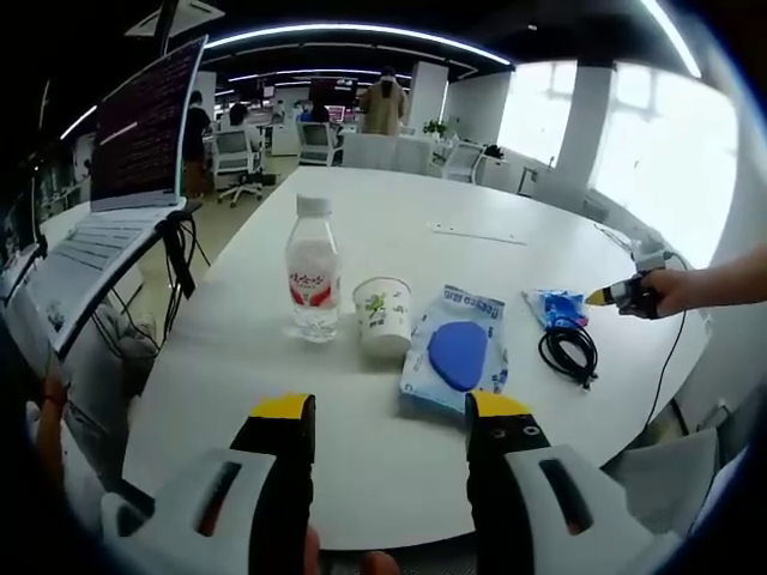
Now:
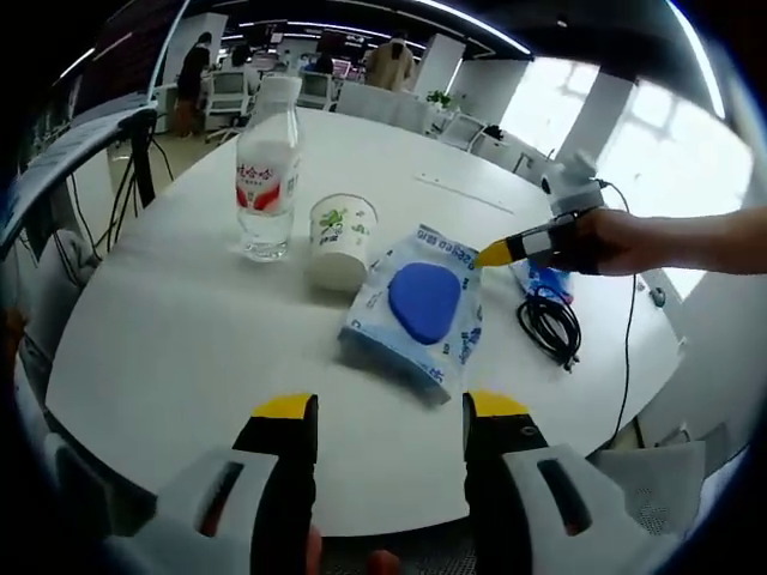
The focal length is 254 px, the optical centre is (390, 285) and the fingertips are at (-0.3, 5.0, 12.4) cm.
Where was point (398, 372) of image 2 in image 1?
[447, 420]
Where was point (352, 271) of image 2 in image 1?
[400, 345]
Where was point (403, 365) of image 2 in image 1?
[449, 414]
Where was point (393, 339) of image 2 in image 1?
[439, 393]
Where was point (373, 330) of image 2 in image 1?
[422, 389]
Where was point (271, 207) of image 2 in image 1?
[325, 303]
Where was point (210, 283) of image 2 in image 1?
[278, 365]
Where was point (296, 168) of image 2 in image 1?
[341, 269]
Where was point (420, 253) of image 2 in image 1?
[449, 312]
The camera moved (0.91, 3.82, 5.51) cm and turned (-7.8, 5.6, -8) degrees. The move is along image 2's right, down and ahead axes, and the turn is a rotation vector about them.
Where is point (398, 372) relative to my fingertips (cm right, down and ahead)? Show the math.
In image 1: (447, 420)
Lens distortion: too large to triangulate
Depth ~ 20.0 cm
Right of the camera ~ 0.7 cm
Down from the camera ~ 7.2 cm
Offset = (right, down, depth) - fingertips = (0.7, 7.2, 20.0) - (-0.3, 5.0, 12.4) = (1.0, 2.2, 7.6) cm
Between the fingers? no
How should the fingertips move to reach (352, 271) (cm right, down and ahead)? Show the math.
In image 1: (400, 345)
Lens distortion: small
Without the rotation = (400, 345) rotated by (7.8, -5.6, 8) degrees = (369, 309)
Shift in y = 309 - 271 = 38 px
Pixels from centre = 309 - 285 = 24 px
Depth = (focal length * move down - pixels from centre * move ahead) / shift = (254 * 3.82 - 24 * 5.51) / 38 = (970.28 - 132.24) / 38 = 838.04 / 38 = 22.1 cm
Right of the camera = (x - centre x) * depth / focal length = (352 - 390) * 22.1 / 254 = -3.3 cm
Down from the camera = (y - centre y) * depth / focal length = (271 - 285) * 22.1 / 254 = -1.2 cm
Offset = (right, down, depth) - fingertips = (-3.3, -1.2, 22.1) - (-0.3, 5.0, 12.4) = (-3.0, -6.2, 9.7) cm
Between the fingers? no
